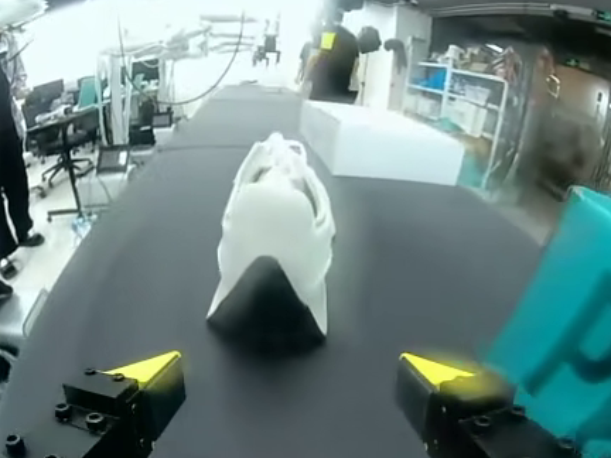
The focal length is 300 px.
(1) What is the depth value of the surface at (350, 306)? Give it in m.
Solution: 0.255 m
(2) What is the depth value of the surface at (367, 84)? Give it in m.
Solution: 4.504 m
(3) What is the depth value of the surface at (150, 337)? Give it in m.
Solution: 0.200 m
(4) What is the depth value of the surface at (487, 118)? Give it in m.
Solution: 2.926 m
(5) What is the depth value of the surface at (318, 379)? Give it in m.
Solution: 0.187 m
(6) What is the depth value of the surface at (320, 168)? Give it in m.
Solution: 0.574 m
